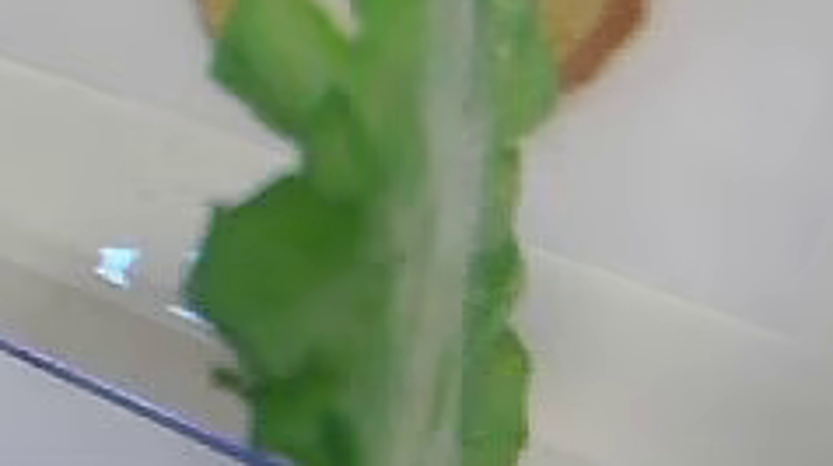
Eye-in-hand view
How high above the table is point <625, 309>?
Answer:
0.0 inches
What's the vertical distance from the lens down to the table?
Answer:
10.5 inches
